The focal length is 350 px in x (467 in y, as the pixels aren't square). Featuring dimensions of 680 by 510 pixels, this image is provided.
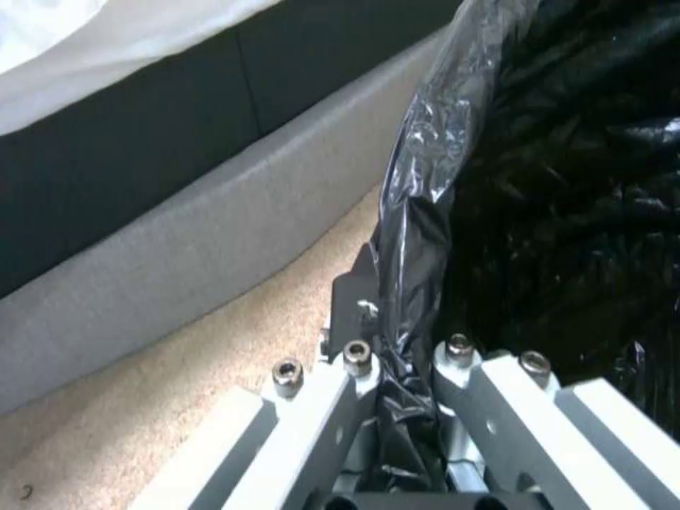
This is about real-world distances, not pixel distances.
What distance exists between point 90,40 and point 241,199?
23.0cm

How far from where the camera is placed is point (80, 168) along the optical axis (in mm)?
376

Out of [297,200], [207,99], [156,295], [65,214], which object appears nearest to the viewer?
[65,214]

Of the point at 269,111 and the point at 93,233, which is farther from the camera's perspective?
the point at 269,111

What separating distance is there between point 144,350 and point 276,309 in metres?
0.22

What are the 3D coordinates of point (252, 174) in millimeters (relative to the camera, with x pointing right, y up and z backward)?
(-122, 92, -500)

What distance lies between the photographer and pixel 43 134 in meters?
0.34

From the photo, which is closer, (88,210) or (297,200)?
(88,210)

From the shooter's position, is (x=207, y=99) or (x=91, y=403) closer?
(x=207, y=99)

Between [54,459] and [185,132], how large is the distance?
0.39 metres

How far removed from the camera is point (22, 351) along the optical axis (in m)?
0.46

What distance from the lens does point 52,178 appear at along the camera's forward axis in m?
0.36

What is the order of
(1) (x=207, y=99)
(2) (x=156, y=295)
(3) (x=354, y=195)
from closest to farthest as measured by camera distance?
(1) (x=207, y=99)
(2) (x=156, y=295)
(3) (x=354, y=195)

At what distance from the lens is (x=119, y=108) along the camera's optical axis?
0.38 m

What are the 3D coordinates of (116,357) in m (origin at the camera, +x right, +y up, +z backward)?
(-0.346, -0.116, -0.540)

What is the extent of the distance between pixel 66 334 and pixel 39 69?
29.7cm

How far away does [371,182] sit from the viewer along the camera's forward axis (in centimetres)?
70.9

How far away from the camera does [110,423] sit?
0.50 m

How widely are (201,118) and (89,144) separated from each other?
0.420 ft

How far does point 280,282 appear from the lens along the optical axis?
23.92 inches

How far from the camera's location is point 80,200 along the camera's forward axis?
391 mm

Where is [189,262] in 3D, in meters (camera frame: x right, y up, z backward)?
(-0.217, -0.004, -0.509)

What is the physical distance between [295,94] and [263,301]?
258mm
